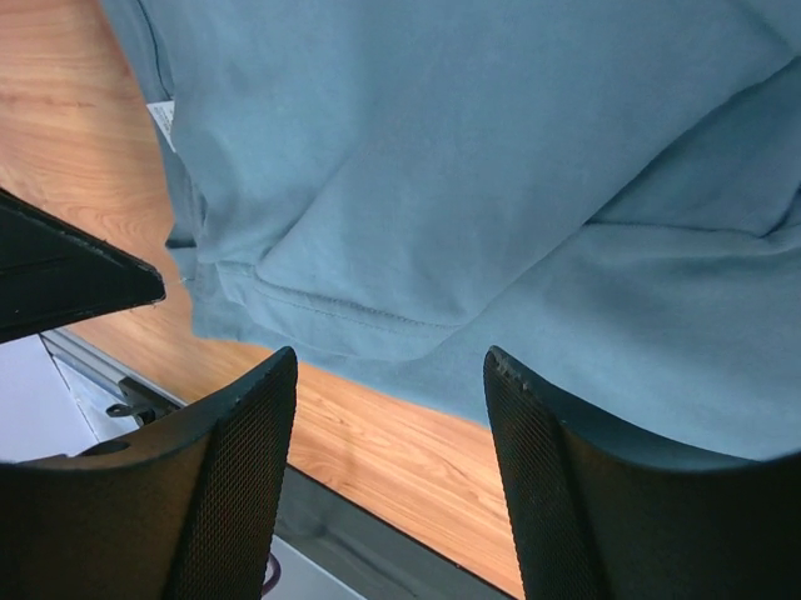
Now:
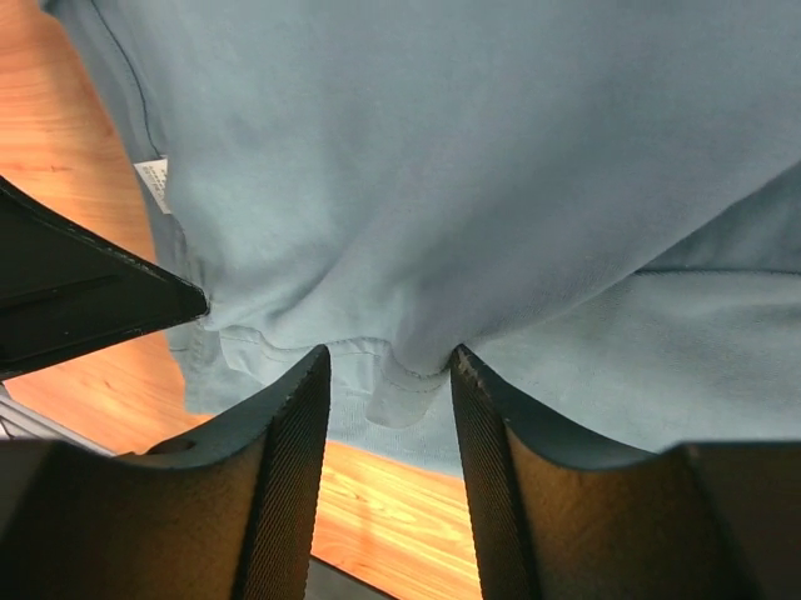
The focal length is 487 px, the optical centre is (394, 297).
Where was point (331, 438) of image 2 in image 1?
[315, 366]
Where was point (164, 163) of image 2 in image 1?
[172, 104]
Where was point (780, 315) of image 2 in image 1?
[688, 269]
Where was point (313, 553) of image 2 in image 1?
[305, 471]
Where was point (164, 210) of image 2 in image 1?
[172, 149]
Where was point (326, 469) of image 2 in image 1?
[313, 395]
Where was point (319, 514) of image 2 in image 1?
[310, 436]
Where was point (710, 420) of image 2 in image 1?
[629, 362]
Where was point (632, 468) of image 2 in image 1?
on the gripper
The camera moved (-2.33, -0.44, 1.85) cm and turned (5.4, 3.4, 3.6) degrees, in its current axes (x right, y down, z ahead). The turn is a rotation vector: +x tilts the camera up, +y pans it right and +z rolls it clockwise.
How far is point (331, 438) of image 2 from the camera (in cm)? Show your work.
In image 1: (315, 366)
Lens distortion: small
With the camera's turn undone = (315, 366) rotated by (-5.4, -3.4, -3.6) degrees = (289, 421)
Parallax in x = 289 − 331 = -42 px
Pixels from centre = 289 − 394 = -105 px
Depth = (focal length × move right − pixels from centre × move ahead) ÷ parallax = (487 × (-2.33) − (-105) × 1.85) ÷ (-42) = (-1134.71 − (-194.25)) ÷ (-42) = -940.46 ÷ (-42) = 22.4 cm
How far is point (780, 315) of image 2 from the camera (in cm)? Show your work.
In image 1: (688, 269)
Lens distortion: small
With the camera's turn undone = (688, 269) rotated by (-5.4, -3.4, -3.6) degrees = (648, 298)
Parallax in x = 648 − 780 = -132 px
Pixels from centre = 648 − 394 = 254 px
Depth = (focal length × move right − pixels from centre × move ahead) ÷ parallax = (487 × (-2.33) − 254 × 1.85) ÷ (-132) = (-1134.71 − 469.9) ÷ (-132) = -1604.61 ÷ (-132) = 12.2 cm
